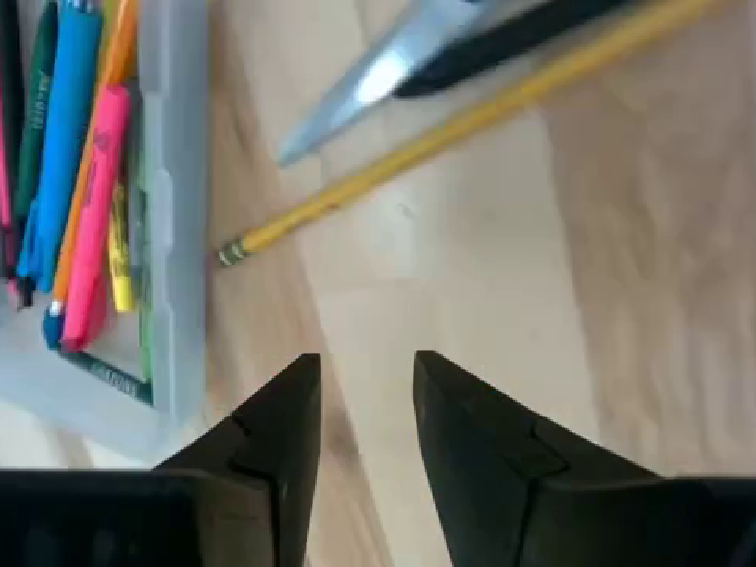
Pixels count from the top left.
If a grasp were aimed at the exact centre of this view, on which side of the box at (181, 237) would the gripper close, right or left?
right

If the image were rotated a full 360 degrees, which side would the box at (181, 237) be on, left or right?
left

